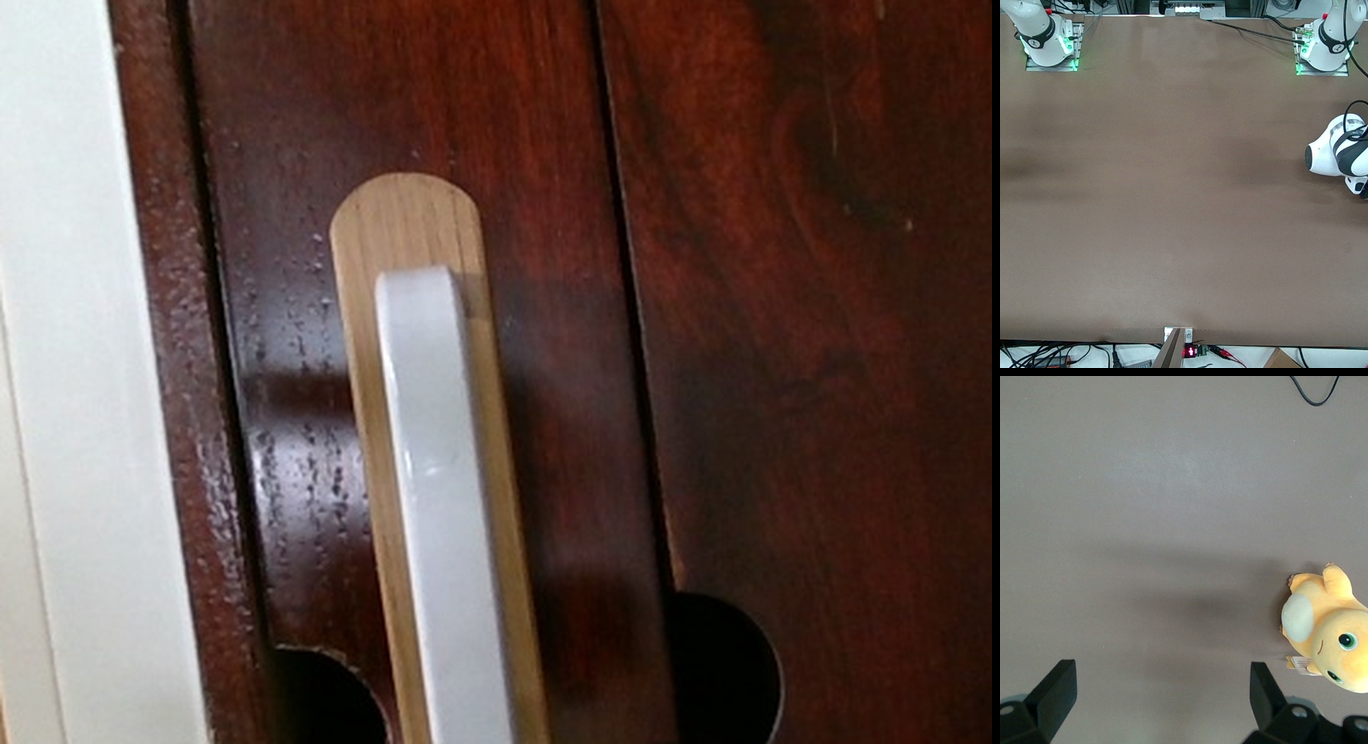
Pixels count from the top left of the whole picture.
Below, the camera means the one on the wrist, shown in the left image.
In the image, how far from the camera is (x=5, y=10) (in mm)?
189

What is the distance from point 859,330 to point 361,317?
0.101 meters

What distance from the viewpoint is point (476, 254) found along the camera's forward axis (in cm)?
18.7

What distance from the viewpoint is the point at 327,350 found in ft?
0.626

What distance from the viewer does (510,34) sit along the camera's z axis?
0.632 ft

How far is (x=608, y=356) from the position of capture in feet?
0.629

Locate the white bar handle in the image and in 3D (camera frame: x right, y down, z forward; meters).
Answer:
[468, 661], at (-0.005, 0.049, 0.157)

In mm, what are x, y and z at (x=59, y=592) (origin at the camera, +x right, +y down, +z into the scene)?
(-87, 44, 186)

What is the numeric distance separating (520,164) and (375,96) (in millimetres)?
31

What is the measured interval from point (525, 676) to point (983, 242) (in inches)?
5.05

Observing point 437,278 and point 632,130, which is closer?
point 437,278

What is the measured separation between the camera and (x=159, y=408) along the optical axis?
188mm

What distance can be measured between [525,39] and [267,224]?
0.208 feet

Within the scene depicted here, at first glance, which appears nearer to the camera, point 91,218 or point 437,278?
point 437,278

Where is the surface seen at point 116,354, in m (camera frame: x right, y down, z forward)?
(-0.075, -0.003, 0.188)

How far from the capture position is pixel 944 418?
194 mm

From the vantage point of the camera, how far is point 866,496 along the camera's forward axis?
193 millimetres
